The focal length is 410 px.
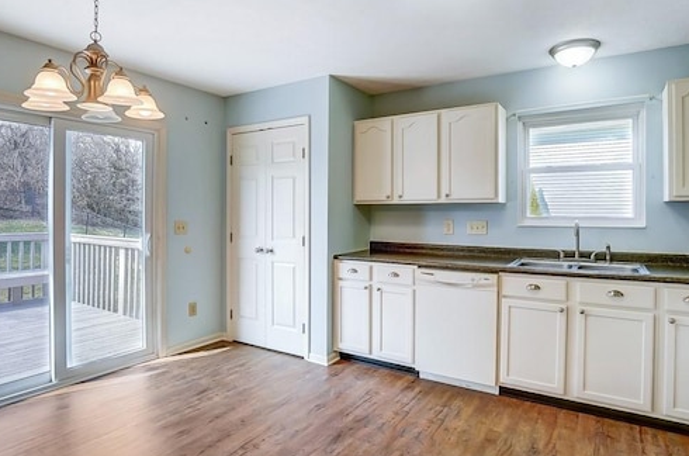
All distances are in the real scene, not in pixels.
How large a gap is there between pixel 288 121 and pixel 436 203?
1501 mm

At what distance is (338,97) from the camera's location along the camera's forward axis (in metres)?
3.51

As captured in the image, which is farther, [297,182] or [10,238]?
[297,182]

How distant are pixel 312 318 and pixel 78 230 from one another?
1.93 metres

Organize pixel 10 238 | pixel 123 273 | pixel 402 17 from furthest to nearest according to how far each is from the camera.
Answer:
pixel 123 273 → pixel 10 238 → pixel 402 17

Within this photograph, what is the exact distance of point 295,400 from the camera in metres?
2.86

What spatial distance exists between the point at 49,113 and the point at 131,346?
75.9 inches

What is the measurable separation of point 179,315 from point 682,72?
441 cm

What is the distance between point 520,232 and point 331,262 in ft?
5.26

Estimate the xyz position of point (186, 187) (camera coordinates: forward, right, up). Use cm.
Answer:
(381, -145, 38)

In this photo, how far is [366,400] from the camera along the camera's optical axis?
285 cm

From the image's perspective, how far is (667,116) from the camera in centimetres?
253

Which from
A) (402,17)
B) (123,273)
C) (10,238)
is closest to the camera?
(402,17)

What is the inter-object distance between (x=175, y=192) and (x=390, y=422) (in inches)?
104

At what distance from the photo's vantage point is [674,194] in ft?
8.21

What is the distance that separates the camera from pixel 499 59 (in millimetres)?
2975

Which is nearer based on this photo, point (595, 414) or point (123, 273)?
point (595, 414)

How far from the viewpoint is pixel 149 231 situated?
3.59 meters

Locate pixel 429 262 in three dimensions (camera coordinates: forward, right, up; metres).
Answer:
(3.12, 0.66, -0.26)

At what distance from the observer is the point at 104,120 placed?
2.04 meters

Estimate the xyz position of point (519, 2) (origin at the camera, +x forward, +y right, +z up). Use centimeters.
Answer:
(211, 96, 123)

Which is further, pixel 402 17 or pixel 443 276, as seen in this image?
pixel 443 276

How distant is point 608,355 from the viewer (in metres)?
2.48
